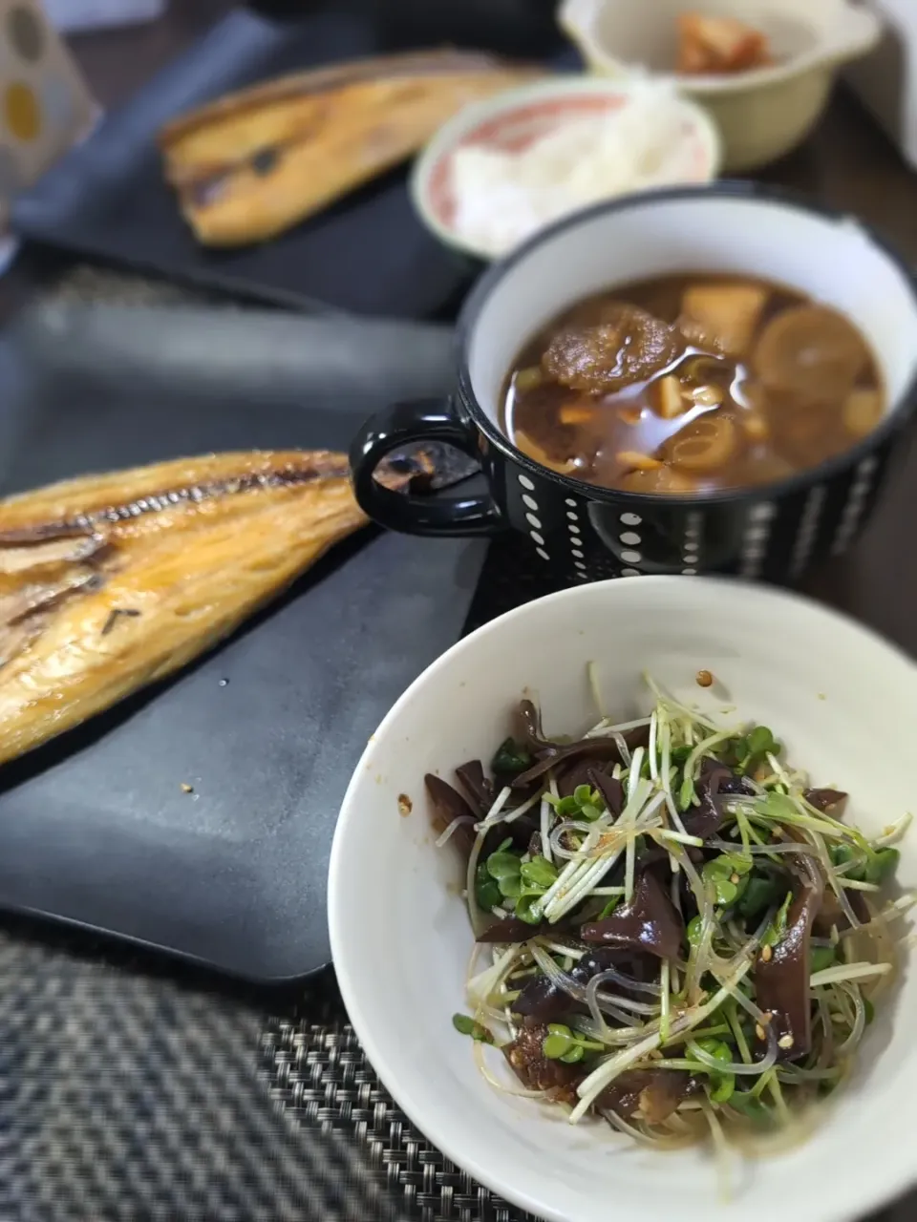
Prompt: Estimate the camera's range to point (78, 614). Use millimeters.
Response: roughly 484 millimeters

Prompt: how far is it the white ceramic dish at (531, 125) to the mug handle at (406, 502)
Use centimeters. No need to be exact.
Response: roughly 21 centimeters

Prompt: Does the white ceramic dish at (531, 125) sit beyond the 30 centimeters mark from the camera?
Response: yes

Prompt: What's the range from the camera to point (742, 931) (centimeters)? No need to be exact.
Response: roughly 39 centimeters

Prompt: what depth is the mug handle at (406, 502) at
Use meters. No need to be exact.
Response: roughly 0.45 meters

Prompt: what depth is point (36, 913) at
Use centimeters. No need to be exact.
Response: roughly 44 centimeters

